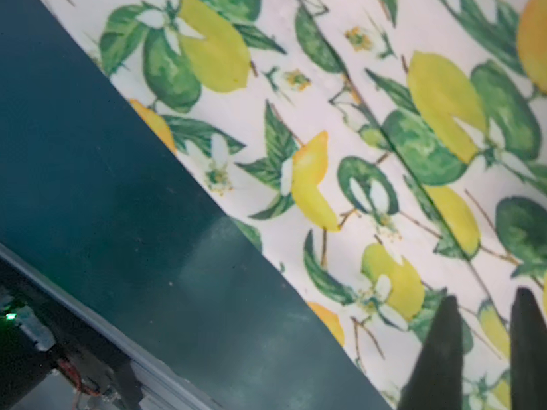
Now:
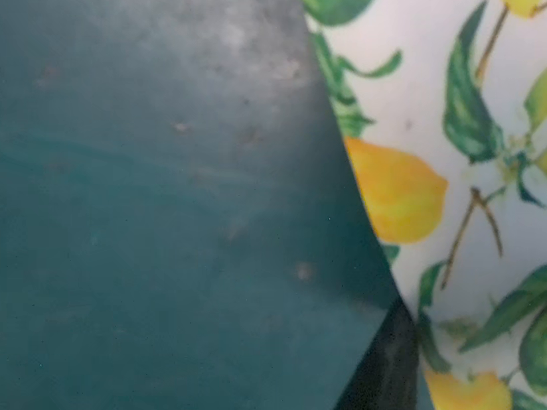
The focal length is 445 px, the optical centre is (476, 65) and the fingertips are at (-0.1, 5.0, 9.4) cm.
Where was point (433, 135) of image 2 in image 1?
[315, 293]
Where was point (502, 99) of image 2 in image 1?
[344, 272]
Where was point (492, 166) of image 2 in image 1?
[355, 306]
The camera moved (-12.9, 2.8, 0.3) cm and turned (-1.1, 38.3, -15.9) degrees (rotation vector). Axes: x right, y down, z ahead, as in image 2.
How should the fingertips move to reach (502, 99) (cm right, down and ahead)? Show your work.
In image 1: (344, 272)
Lens distortion: small
Without the rotation = (344, 272) rotated by (1.1, -38.3, 15.9) degrees = (-267, 274)
Shift in x = -267 - 502 = -769 px
Pixels from centre = -267 - 476 = -743 px
Depth = (focal length * move right - pixels from centre * move ahead) / shift = (445 * (-12.9) - (-743) * 0.3) / (-769) = (-5740.5 - (-222.9)) / (-769) = -5517.6 / (-769) = 7.2 cm
Right of the camera = (x - centre x) * depth / focal length = (502 - 476) * 7.2 / 445 = 0.4 cm
Down from the camera = (y - centre y) * depth / focal length = (99 - 65) * 7.2 / 445 = 0.6 cm
From the fingertips = (right, down, depth) - fingertips = (0.4, 0.6, 7.2) - (-0.1, 5.0, 9.4) = (0.5, -4.4, -2.2) cm
Between the fingers? no
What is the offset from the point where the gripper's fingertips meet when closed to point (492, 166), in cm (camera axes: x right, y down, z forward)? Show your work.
In image 1: (355, 306)
Lens distortion: small
Without the rotation = (355, 306) rotated by (1.1, -38.3, 15.9) degrees = (-255, 332)
Shift in x = -255 - 492 = -747 px
Pixels from centre = -255 - 476 = -731 px
Depth = (focal length * move right - pixels from centre * move ahead) / shift = (445 * (-12.9) - (-731) * 0.3) / (-747) = (-5740.5 - (-219.3)) / (-747) = -5521.2 / (-747) = 7.4 cm
Right of the camera = (x - centre x) * depth / focal length = (492 - 476) * 7.4 / 445 = 0.3 cm
Down from the camera = (y - centre y) * depth / focal length = (166 - 65) * 7.4 / 445 = 1.7 cm
From the fingertips = (right, down, depth) - fingertips = (0.3, 1.7, 7.4) - (-0.1, 5.0, 9.4) = (0.4, -3.3, -2.0) cm
Between the fingers? no
